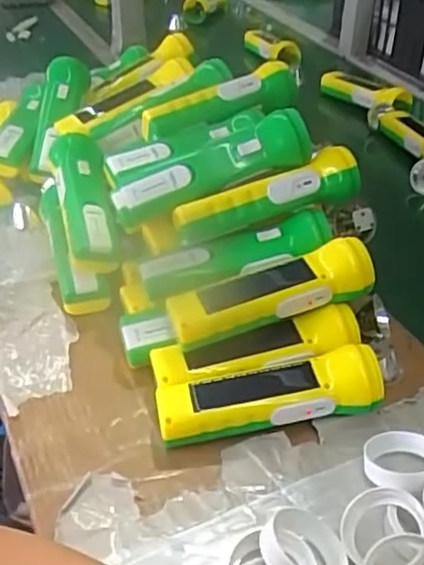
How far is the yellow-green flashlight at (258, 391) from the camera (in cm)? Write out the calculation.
Edge pixels: (158, 421), (382, 372)
True size ≈ 16.9 cm
Size in the image = √((382 − 158)² + (421 − 372)²) = 229 px
Focal length ≈ 650 px
Distance = focal length × true size / size in the image = 650 × 16.9 / 229 = 48.0 cm
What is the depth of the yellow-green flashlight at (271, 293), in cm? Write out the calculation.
Edge pixels: (170, 326), (372, 259)
True size ≈ 17.0 cm
Size in the image = √((372 − 170)² + (326 − 259)²) = 213 px
Distance = focal length × true size / size in the image = 650 × 17.0 / 213 = 51.9 cm
